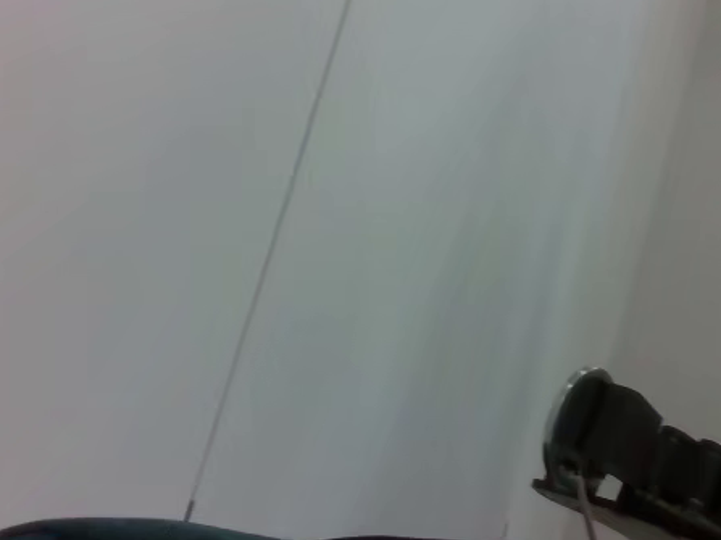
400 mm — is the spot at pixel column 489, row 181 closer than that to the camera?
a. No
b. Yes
a.
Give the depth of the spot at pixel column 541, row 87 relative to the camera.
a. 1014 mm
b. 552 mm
a.
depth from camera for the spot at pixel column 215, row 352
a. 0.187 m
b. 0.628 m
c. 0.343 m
b.
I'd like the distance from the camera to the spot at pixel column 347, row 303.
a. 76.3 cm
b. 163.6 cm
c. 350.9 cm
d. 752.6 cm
a.
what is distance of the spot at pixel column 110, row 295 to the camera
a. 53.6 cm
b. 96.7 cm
a.
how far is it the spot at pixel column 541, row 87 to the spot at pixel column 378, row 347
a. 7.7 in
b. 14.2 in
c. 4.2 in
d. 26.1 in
b.
